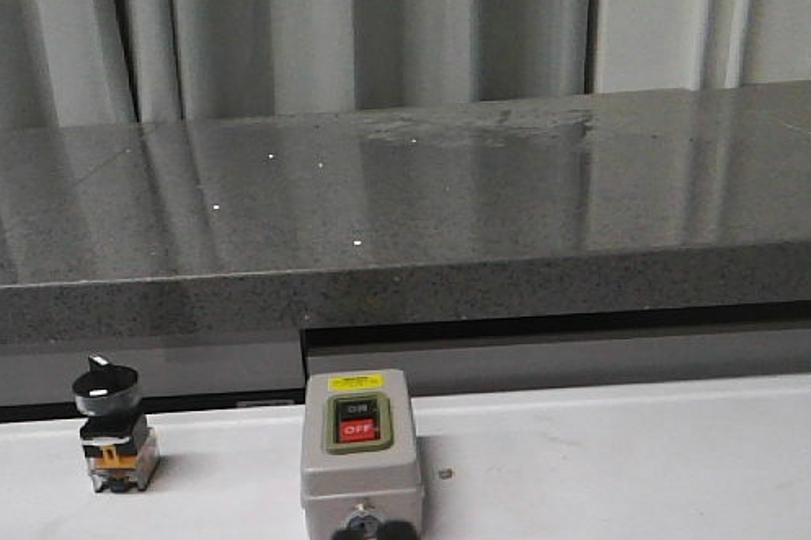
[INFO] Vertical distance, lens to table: 10.1 inches
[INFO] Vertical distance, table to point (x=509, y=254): 3.7 inches
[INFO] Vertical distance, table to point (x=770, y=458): 0.0 inches
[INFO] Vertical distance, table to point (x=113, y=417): 1.9 inches
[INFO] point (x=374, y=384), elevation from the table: 2.0 inches
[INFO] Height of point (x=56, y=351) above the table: 1.9 inches
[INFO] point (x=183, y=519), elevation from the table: 0.0 inches
